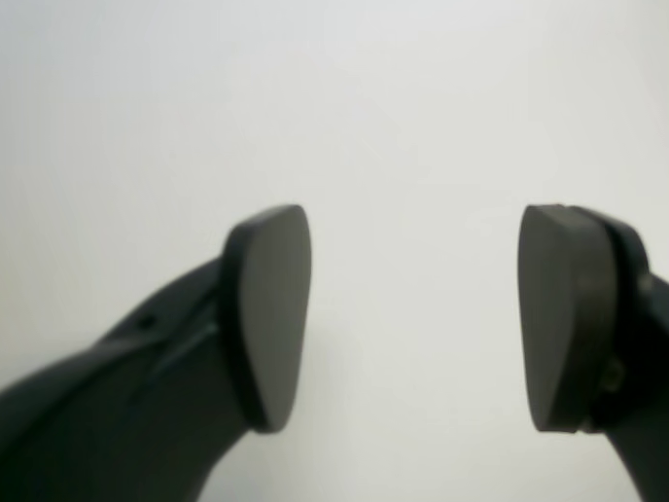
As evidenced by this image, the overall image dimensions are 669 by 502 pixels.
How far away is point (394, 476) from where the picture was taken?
0.20 meters

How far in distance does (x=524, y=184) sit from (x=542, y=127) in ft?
0.08

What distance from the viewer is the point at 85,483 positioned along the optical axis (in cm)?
6.6

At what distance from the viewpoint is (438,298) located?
208 mm

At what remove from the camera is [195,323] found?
3.35 inches

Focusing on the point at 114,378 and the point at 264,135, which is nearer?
the point at 114,378

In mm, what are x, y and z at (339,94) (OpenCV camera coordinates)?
(4, -70, 244)

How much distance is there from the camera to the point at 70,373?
2.78 inches

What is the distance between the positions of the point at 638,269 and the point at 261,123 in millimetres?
205

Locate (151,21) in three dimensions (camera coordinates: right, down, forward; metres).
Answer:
(-0.088, -0.113, 0.285)

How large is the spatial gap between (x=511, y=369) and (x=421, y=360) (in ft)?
0.12

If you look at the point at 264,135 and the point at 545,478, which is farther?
the point at 264,135

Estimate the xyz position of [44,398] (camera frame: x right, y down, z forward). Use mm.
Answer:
(-33, 17, 66)

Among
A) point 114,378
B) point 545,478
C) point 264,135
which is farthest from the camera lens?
point 264,135

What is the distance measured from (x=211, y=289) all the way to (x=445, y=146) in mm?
155

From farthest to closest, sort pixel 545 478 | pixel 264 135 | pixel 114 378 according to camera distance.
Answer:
pixel 264 135 > pixel 545 478 > pixel 114 378

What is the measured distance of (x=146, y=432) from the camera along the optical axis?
7.5 cm

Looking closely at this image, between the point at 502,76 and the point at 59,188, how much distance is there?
21.2 centimetres

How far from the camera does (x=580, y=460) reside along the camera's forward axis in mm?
176

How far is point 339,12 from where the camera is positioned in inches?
10.00

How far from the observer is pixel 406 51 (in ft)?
0.78

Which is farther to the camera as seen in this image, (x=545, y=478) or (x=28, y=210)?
(x=28, y=210)

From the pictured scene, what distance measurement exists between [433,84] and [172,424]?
7.58 inches
